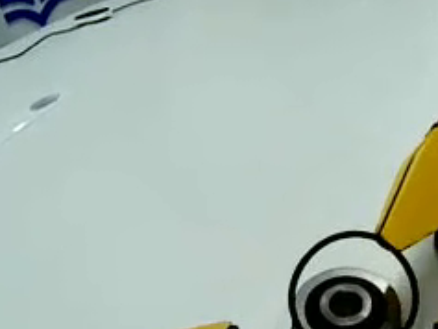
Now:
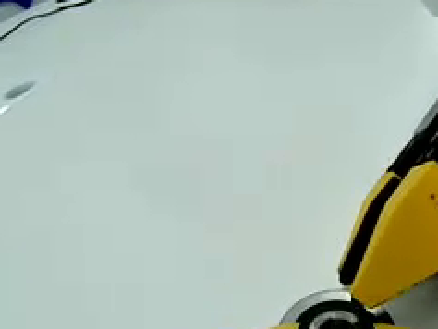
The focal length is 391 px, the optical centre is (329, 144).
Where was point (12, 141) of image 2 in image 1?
[39, 147]
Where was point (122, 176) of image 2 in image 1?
[148, 176]
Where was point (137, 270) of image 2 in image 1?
[164, 258]
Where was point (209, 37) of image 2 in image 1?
[226, 51]
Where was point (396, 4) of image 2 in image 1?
[404, 16]
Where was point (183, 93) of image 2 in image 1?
[204, 102]
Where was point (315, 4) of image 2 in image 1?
[326, 18]
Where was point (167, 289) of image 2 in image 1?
[191, 273]
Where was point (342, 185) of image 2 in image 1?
[352, 181]
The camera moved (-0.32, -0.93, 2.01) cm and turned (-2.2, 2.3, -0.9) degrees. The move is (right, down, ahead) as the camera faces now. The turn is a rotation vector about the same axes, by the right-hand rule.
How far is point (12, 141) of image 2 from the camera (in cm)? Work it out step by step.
Same point in image 1: (39, 147)
Lens distortion: too large to triangulate
Depth by eye ≈ 25.2 cm
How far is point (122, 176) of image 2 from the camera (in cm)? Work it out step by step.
Same point in image 1: (148, 176)
Lens distortion: too large to triangulate
Depth by eye ≈ 21.9 cm
